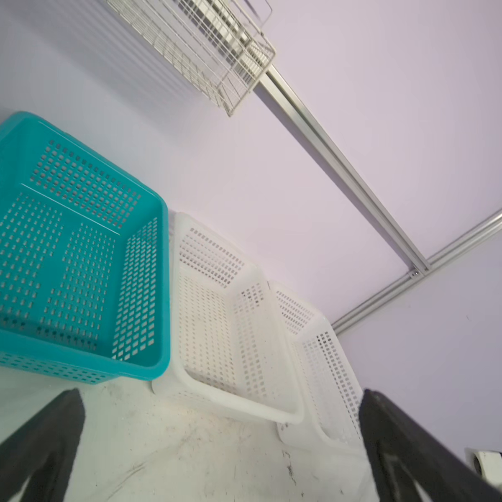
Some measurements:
- After a 20 in push forward along its pointing axis, is the end effector still shy of the teal basket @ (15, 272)?
- No
